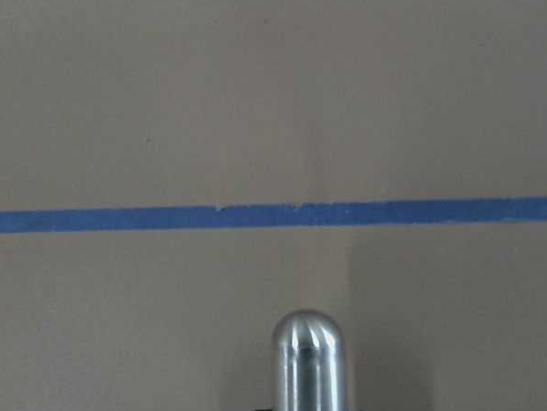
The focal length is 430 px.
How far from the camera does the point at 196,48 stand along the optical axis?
182 mm

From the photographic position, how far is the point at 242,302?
0.609ft

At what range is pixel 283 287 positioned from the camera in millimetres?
183

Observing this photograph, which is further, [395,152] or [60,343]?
[60,343]

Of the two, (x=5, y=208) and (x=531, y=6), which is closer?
(x=531, y=6)

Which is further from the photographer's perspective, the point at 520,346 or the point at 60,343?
the point at 60,343

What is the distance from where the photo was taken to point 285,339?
169mm

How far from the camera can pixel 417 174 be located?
174 millimetres

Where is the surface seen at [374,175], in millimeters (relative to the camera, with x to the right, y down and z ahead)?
(42, -13, 176)

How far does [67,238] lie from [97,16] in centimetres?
9.8

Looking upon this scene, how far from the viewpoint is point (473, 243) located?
17.4cm

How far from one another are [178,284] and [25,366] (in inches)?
3.32

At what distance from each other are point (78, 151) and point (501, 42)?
0.597 ft

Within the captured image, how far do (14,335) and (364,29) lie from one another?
0.677 ft

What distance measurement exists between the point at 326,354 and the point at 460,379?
0.062 m

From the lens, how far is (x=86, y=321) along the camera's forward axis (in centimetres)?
19.5

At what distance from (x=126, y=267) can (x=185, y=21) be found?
109 millimetres

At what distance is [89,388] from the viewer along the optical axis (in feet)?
0.644

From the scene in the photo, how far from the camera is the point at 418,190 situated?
175 mm

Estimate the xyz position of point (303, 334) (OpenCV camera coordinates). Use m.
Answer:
(0.012, 0.050, 0.167)

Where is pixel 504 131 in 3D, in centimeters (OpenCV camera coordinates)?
(9.2, -2.9, 17.0)
